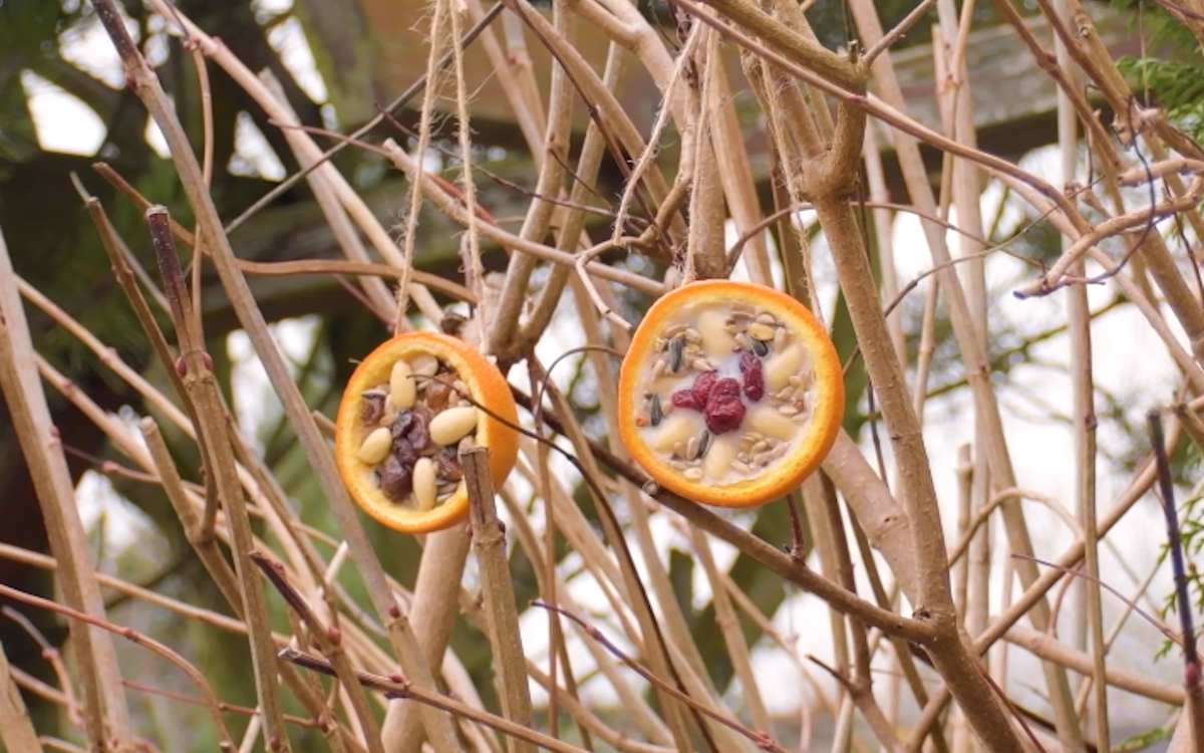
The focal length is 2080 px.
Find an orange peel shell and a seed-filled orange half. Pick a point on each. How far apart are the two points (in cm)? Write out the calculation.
Orange peel shell: pixel (812, 429), depth ~ 67.6 cm
Seed-filled orange half: pixel (729, 393), depth ~ 70.2 cm
Offset across the image ~ 2.8 cm
Depth offset = 70.2 - 67.6 = 2.6 cm
Distance = sqrt(offset across the image**2 + depth offset**2) = sqrt(2.8**2 + 2.6**2) = 3.8 cm
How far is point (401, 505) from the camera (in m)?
0.744
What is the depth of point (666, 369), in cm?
70.4
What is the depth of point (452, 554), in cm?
88.8
